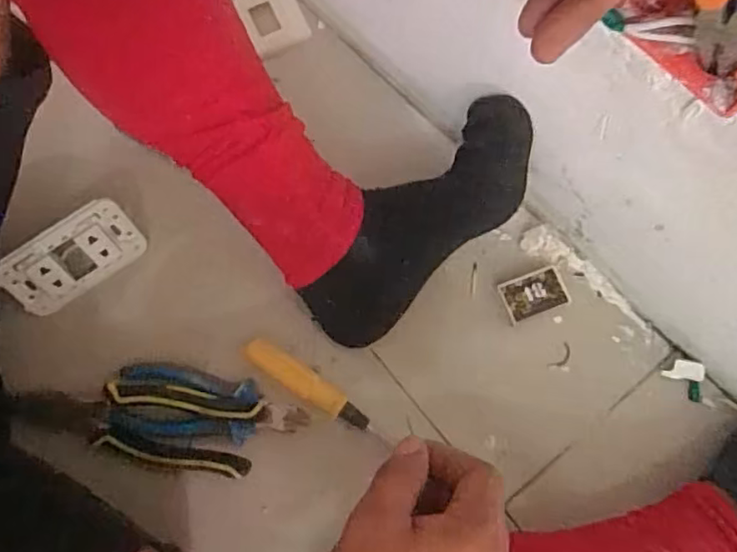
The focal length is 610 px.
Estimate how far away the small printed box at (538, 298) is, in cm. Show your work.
Opposite edges: (503, 306), (563, 282)
True size: about 5.6 cm
Size in pixels = sqrt((563 - 503)^2 + (306 - 282)^2) = 65 px
Depth = focal length * true size / size in pixels = 610 * 5.6 / 65 = 52.6 cm
